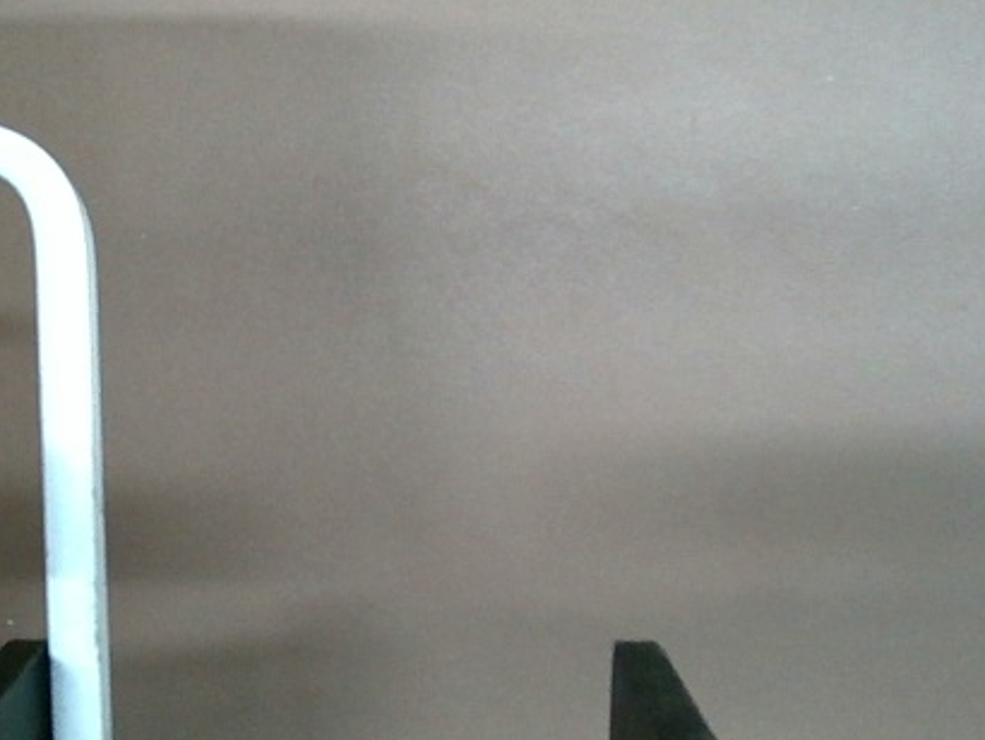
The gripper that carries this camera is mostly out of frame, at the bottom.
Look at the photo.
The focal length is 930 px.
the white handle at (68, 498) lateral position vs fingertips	0.037 m to the left.
